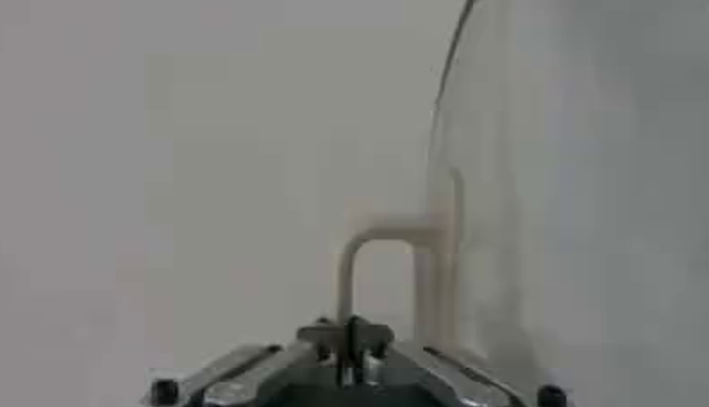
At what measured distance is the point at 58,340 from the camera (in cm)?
52.7

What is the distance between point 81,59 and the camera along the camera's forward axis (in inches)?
19.93

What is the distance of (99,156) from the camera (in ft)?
1.684

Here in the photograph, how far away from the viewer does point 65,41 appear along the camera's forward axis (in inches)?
19.86

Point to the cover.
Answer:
(638, 213)

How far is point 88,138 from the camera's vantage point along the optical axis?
51.1cm
